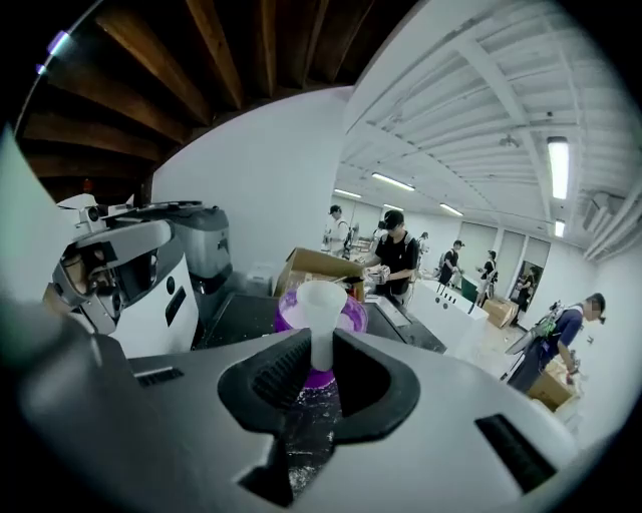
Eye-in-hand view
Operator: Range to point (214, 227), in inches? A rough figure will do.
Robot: About 32 inches
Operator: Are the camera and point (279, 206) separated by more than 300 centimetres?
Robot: No
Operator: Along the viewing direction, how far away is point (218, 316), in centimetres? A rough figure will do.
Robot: About 37 centimetres
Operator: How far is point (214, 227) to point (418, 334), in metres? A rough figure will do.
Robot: About 1.50 metres
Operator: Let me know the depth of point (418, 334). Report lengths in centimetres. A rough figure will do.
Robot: About 86 centimetres
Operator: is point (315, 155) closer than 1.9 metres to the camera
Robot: Yes
